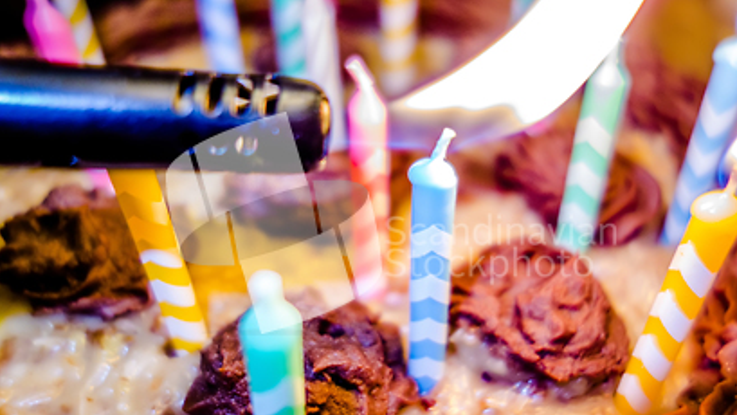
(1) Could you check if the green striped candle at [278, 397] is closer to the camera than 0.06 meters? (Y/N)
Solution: N.
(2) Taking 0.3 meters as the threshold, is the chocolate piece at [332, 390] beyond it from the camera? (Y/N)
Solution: N.
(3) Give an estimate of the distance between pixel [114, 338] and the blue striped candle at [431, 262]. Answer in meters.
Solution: 0.073 meters.
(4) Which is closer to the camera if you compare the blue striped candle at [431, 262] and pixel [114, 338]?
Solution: The blue striped candle at [431, 262].
